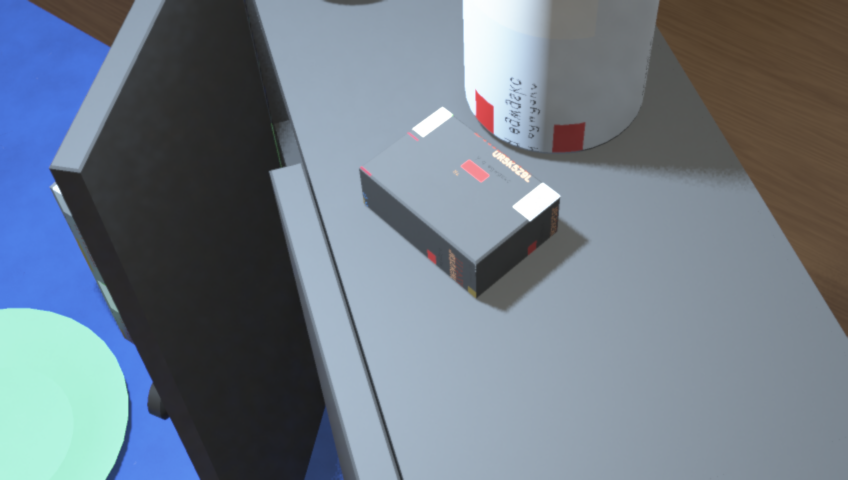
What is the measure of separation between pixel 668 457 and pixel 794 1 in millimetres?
2155

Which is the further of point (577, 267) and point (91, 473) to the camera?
point (91, 473)

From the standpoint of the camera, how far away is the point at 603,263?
1.399 ft

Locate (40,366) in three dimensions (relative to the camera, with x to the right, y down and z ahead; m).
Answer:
(-0.339, 0.112, 1.006)

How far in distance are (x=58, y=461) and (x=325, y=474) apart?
0.225 m

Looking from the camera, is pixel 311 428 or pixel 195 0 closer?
pixel 195 0

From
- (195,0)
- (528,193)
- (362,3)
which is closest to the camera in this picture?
(528,193)

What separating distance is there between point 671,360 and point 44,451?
70.4 centimetres

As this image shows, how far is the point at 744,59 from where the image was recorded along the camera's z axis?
225.3 cm

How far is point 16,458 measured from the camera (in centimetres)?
95.6

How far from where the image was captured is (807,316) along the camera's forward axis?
0.409 m

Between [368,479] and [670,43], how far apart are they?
6.672 feet

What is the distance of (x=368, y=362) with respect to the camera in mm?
406

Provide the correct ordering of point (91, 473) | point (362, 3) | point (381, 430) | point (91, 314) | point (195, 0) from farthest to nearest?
point (91, 314) → point (91, 473) → point (195, 0) → point (362, 3) → point (381, 430)

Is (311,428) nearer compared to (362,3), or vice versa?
(362,3)

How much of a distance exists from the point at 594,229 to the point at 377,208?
8.4 cm

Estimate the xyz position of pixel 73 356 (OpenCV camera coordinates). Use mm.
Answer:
(-309, 103, 1002)

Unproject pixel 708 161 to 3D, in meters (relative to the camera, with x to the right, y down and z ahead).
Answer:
(0.113, -0.031, 0.453)

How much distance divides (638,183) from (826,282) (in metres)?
1.609

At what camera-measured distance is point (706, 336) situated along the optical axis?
1.332 ft

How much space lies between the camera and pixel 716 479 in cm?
37.3

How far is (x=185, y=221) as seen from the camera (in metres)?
0.589

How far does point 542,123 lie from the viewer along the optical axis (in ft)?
1.443
